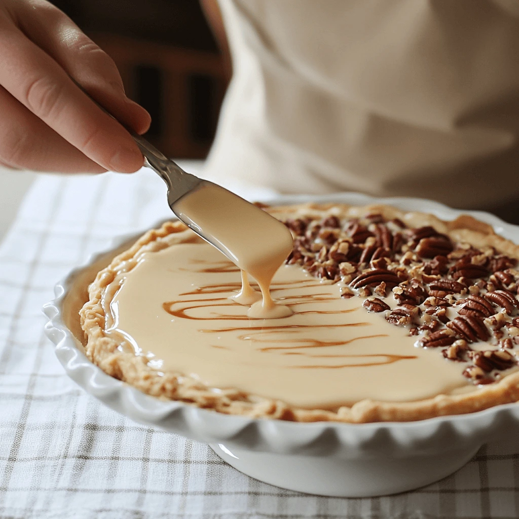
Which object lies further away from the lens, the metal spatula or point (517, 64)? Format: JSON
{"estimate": "point (517, 64)"}
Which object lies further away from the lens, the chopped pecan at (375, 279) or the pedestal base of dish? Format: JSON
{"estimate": "chopped pecan"}
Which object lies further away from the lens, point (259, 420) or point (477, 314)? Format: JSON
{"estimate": "point (477, 314)"}
